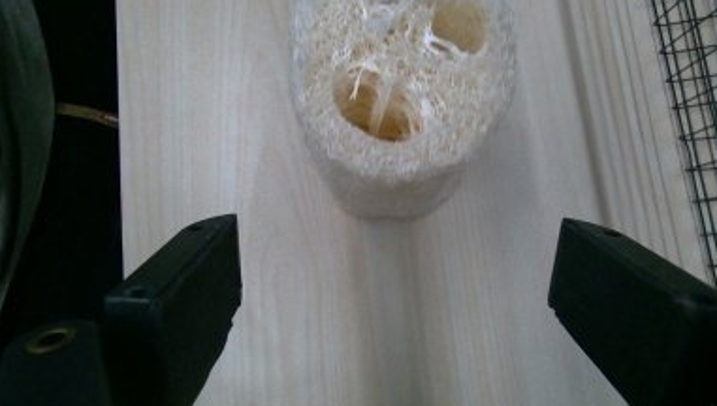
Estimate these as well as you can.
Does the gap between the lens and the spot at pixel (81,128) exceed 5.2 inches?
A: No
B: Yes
B
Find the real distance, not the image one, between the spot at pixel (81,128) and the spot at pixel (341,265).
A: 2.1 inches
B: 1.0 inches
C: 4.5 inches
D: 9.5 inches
D
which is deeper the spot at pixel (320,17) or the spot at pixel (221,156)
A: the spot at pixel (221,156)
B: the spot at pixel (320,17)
A
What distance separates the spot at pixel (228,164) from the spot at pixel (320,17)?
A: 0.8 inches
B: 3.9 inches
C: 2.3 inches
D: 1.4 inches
B
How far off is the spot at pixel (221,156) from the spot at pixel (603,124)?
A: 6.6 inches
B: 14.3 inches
A
